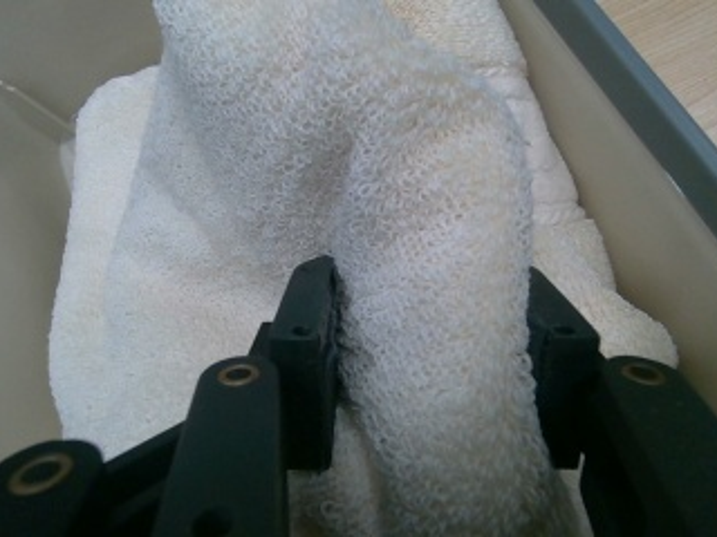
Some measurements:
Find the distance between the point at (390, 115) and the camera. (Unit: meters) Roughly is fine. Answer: The camera is 0.08 meters from the point at (390, 115).
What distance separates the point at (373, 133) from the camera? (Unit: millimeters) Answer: Close to 86 millimeters.
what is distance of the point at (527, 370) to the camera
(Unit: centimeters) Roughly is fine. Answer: 8 centimeters from the camera.
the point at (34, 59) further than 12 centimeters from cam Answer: yes
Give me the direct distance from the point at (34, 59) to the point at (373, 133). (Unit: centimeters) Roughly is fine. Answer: Roughly 19 centimeters.
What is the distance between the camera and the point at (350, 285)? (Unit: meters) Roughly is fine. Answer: That's 0.09 meters.
